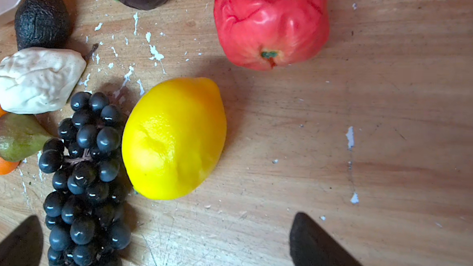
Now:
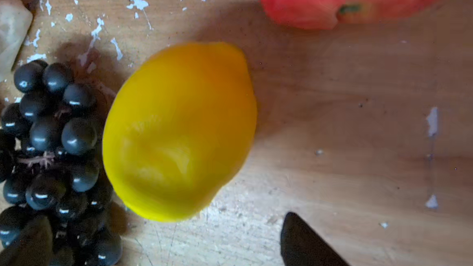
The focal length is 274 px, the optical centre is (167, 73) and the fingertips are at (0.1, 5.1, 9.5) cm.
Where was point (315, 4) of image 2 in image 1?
[246, 50]
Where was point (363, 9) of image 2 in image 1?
[279, 55]
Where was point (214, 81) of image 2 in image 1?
[192, 98]
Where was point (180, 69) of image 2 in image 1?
[172, 91]
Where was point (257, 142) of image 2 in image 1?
[232, 153]
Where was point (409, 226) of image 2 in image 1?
[340, 218]
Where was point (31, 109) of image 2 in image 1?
[79, 121]
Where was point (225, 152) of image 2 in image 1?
[203, 154]
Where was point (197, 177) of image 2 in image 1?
[184, 171]
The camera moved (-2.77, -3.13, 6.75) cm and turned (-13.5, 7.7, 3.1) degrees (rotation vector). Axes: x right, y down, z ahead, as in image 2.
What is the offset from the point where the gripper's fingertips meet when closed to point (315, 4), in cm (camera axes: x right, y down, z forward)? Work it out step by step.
In image 1: (246, 50)
Lens distortion: small
With the camera's turn undone = (246, 50) rotated by (13.5, -7.7, -3.1) degrees = (207, -19)
Disparity in x = 207 − 315 = -108 px
Pixels from centre = 207 − 167 = 40 px
Depth = (focal length × move right − pixels from centre × move ahead) / disparity = (274 × (-2.77) − 40 × 6.75) / (-108) = (-758.98 − 270) / (-108) = -1028.98 / (-108) = 9.5 cm
Right of the camera ≈ 5.2 cm
Down from the camera ≈ -2.2 cm
Offset = (right, down, depth) − fingertips = (5.2, -2.2, 9.5) − (0.1, 5.1, 9.5) = (5.1, -7.3, 0.0) cm
Between the fingers? no
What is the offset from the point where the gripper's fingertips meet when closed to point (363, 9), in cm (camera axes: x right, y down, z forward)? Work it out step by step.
In image 1: (279, 55)
Lens distortion: small
With the camera's turn undone = (279, 55) rotated by (13.5, -7.7, -3.1) degrees = (239, -15)
Disparity in x = 239 − 363 = -124 px
Pixels from centre = 239 − 167 = 72 px
Depth = (focal length × move right − pixels from centre × move ahead) / disparity = (274 × (-2.77) − 72 × 6.75) / (-124) = (-758.98 − 486) / (-124) = -1244.98 / (-124) = 10.0 cm
Right of the camera = (x − centre x) × depth / focal length = (363 − 167) × 10.0 / 274 = 7.2 cm
Down from the camera = (y − centre y) × depth / focal length = (9 − 73) × 10.0 / 274 = -2.3 cm
Offset = (right, down, depth) − fingertips = (7.2, -2.3, 10.0) − (0.1, 5.1, 9.5) = (7.1, -7.4, 0.5) cm
Between the fingers? no
